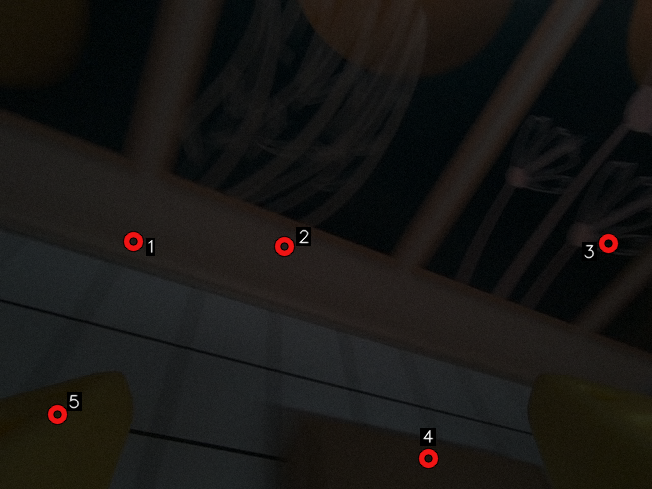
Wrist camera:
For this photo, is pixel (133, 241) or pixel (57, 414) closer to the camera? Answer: Pixel (57, 414)
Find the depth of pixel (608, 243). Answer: 22.6 inches
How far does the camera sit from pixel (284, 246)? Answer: 20.5 inches
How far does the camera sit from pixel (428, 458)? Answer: 14.5 inches
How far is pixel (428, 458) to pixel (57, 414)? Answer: 14.5 inches
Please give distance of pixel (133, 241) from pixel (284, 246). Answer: 7.3 inches
